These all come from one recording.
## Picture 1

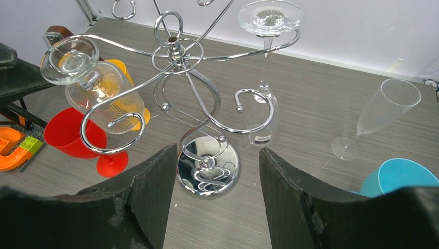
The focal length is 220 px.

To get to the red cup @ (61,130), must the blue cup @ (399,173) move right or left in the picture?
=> left
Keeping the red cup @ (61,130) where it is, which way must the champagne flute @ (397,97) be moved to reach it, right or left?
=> left
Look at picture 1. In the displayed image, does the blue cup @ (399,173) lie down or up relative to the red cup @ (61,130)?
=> down
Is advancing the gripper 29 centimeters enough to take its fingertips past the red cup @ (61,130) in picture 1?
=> yes
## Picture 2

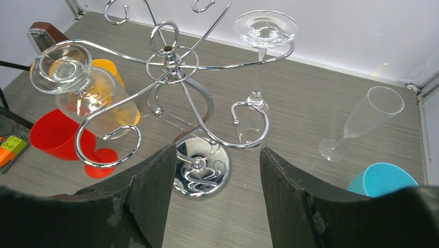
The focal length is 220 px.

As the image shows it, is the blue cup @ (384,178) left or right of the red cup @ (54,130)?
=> right
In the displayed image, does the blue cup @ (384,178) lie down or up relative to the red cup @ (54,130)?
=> down
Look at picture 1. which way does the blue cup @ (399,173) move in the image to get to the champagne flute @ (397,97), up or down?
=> up
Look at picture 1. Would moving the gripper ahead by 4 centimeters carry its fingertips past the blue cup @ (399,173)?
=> no
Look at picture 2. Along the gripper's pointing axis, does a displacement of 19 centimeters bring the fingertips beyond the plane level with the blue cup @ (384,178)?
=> yes
